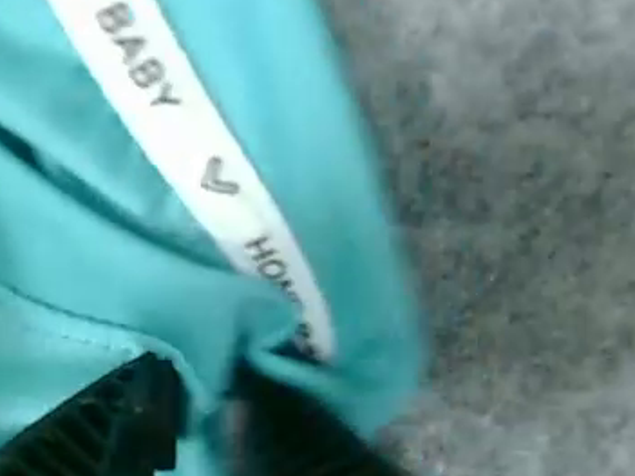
i need the depth for the white neck tape at pixel (x=156, y=98)
Options: 5.8cm | 27.7cm | 9.7cm | 16.4cm
Answer: 9.7cm
i need the depth for pixel (x=321, y=252)
Options: 10.8cm | 5.6cm | 21.0cm
Answer: 10.8cm
i need the depth for pixel (x=73, y=0)
Options: 6.4cm | 9.1cm
Answer: 9.1cm
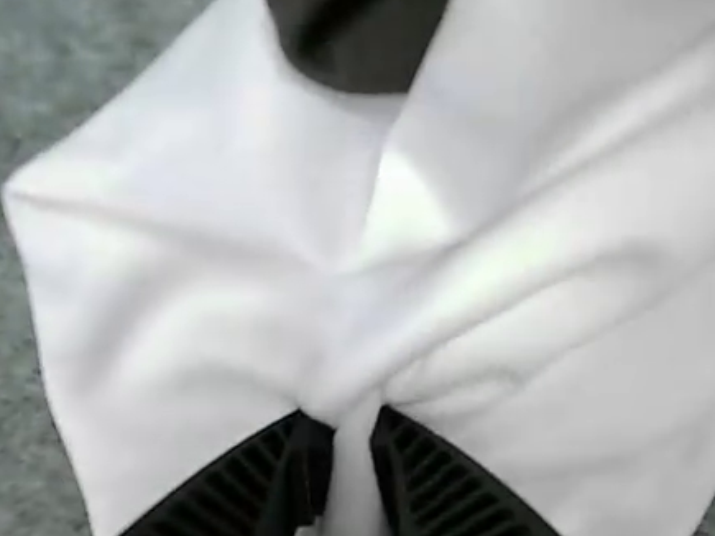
i need the depth for the white shirt at pixel (x=549, y=283)
Options: 9.9cm | 1.0cm | 2.2cm | 4.7cm
Answer: 9.9cm
i need the depth for pixel (x=92, y=155)
Options: 18.8cm | 9.1cm | 38.7cm
Answer: 9.1cm
i need the depth for pixel (x=309, y=441)
Options: 4.6cm | 15.8cm | 10.5cm | 6.9cm
Answer: 10.5cm
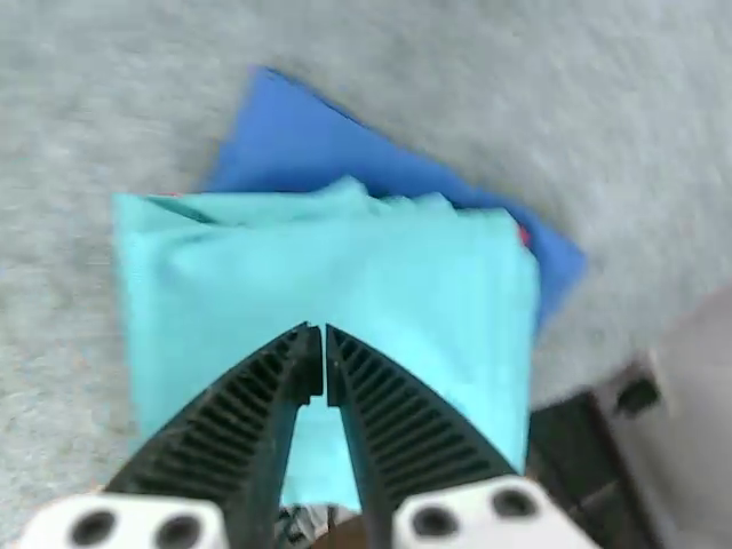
i need the depth for the teal shirt at pixel (x=344, y=269)
Options: 36.2cm | 24.0cm | 10.6cm | 15.9cm
Answer: 24.0cm
i need the depth for the blue shirt at pixel (x=310, y=150)
Options: 24.9cm | 35.4cm
Answer: 24.9cm
i need the depth for pixel (x=561, y=166)
Options: 27.8cm | 13.1cm
Answer: 27.8cm
